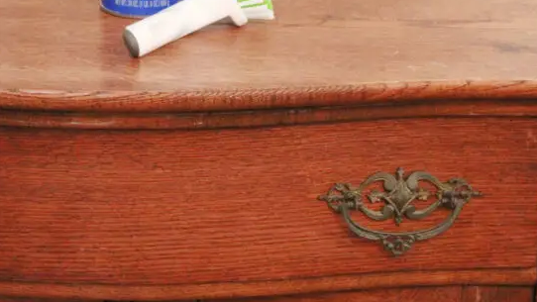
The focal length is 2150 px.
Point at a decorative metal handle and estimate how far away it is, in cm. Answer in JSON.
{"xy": [400, 205], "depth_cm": 163.1}
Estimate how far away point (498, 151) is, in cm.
163.2
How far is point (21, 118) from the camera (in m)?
1.596
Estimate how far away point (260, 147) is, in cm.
161.7
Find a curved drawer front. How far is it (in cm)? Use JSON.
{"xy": [120, 197], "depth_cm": 162.0}
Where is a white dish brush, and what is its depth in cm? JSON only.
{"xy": [206, 8], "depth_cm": 168.3}
